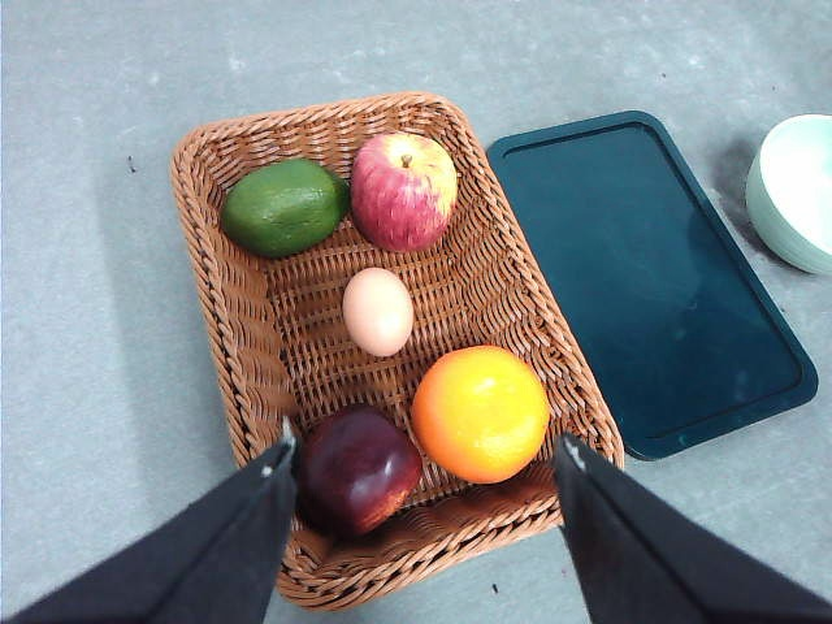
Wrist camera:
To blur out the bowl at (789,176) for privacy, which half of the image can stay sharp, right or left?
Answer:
Left
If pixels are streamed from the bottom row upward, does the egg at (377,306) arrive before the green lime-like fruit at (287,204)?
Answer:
Yes
